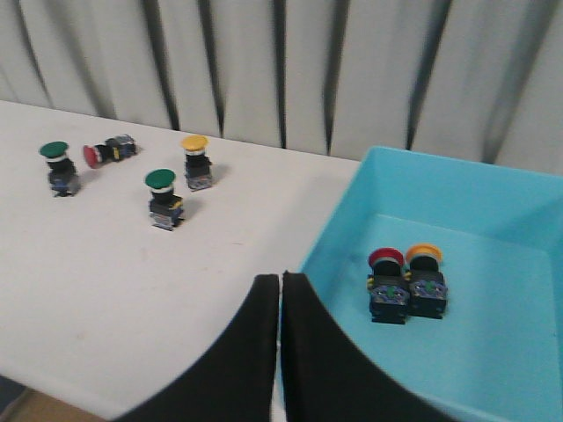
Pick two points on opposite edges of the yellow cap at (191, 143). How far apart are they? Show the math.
True size ≈ 3.8 cm
Edge pixels: (181, 143), (208, 143)
Apparent size = 208 - 181 = 27 px
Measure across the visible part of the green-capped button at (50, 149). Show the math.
True size ≈ 3.7 cm
Edge pixels: (40, 149), (66, 149)
Apparent size = 66 - 40 = 26 px
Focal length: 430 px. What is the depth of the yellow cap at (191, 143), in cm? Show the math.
Depth = focal length · true size / apparent size = 430 · 3.8 / 27 = 60.5 cm
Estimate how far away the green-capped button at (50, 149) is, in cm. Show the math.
Depth = focal length · true size / apparent size = 430 · 3.7 / 26 = 61.2 cm
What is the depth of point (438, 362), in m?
0.41
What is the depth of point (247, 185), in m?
0.67
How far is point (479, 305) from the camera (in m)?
0.46
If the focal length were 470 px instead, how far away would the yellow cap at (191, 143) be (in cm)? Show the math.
Depth = focal length · true size / apparent size = 470 · 3.8 / 27 = 66.1 cm
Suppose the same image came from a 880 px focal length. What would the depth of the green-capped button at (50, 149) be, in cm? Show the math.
Depth = focal length · true size / apparent size = 880 · 3.7 / 26 = 125.2 cm
